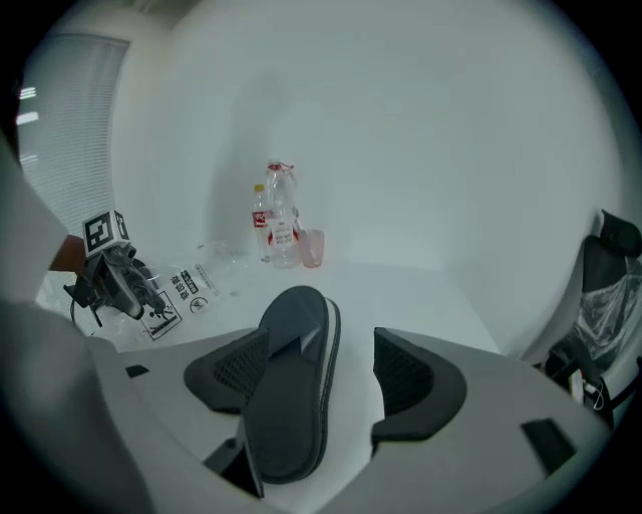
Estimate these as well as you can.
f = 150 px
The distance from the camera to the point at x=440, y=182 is 30.0 centimeters.
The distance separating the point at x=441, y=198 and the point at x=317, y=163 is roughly 33.6 centimeters.
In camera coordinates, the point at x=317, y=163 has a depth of 36.5 centimeters.
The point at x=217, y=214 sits 51.4 centimeters from the camera.
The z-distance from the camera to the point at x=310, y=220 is 43.4 centimeters.
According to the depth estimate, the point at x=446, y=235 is 34.3 centimeters from the camera.
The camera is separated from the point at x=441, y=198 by 31.4 centimeters.
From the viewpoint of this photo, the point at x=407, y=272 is 38.2 centimeters away.
